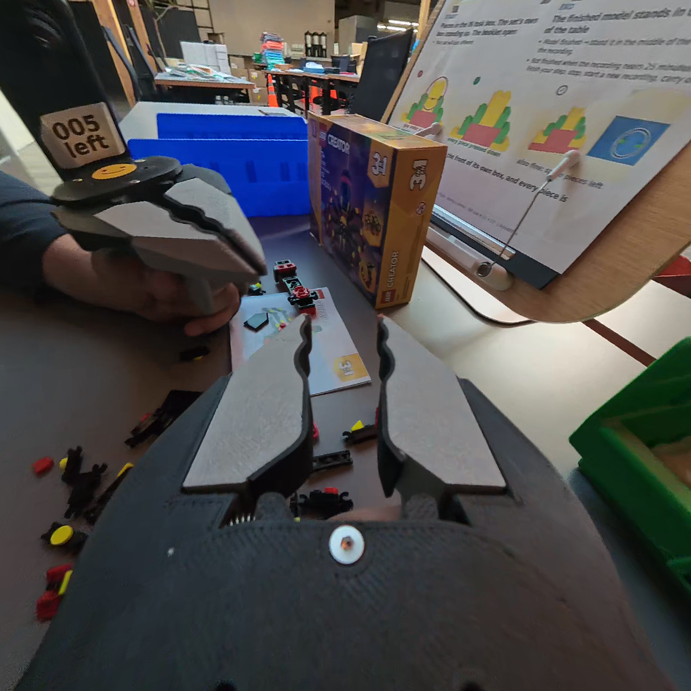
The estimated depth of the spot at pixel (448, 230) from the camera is 0.268 m.
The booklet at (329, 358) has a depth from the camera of 0.244 m.
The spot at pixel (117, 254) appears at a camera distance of 0.193 m.
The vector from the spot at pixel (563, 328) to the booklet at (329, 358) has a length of 0.241 m.
